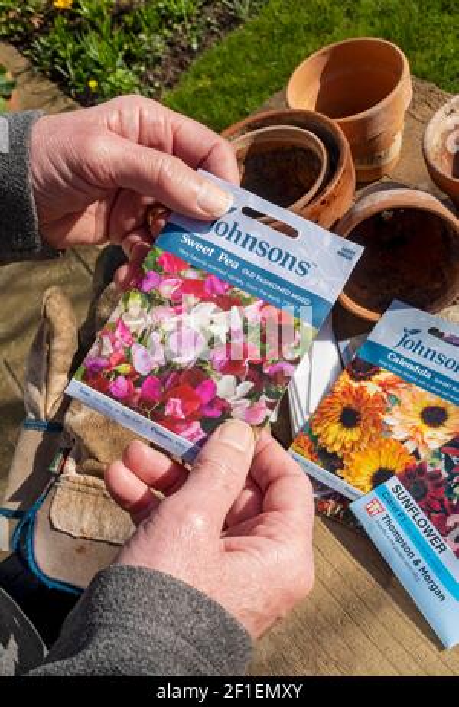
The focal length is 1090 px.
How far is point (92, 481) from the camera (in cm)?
75.3
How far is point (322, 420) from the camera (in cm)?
71.3
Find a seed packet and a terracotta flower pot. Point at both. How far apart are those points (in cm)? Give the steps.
Seed packet: at (214, 325), depth ≈ 67.3 cm
Terracotta flower pot: at (358, 98), depth ≈ 82.6 cm
Offset in the image plane ≈ 20.6 cm
Depth offset = 82.6 − 67.3 = 15.3 cm
Straight-line distance = √(offset in the image plane² + depth offset²) = √(20.6² + 15.3²) = 25.7 cm
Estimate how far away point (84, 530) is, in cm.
74.9
